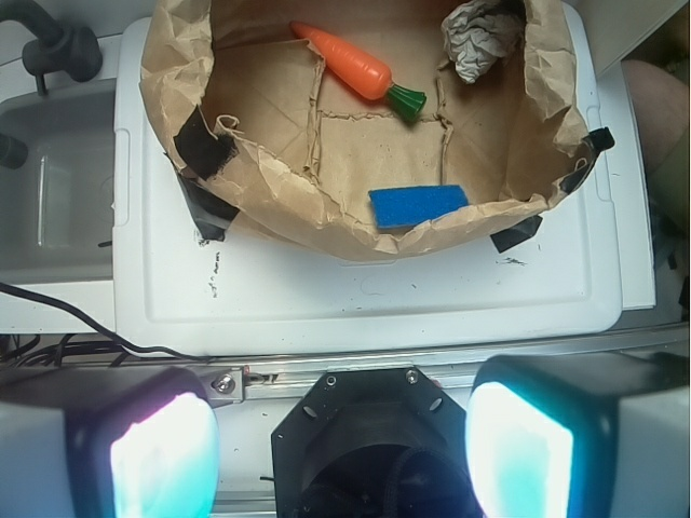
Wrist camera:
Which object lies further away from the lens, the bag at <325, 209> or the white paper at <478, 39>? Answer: white paper
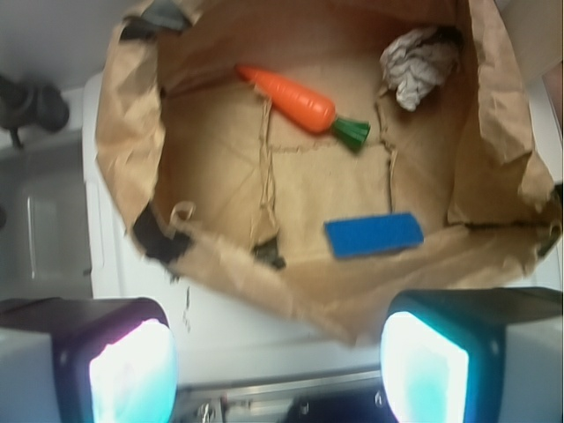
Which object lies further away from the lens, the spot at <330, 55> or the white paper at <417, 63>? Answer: spot at <330, 55>
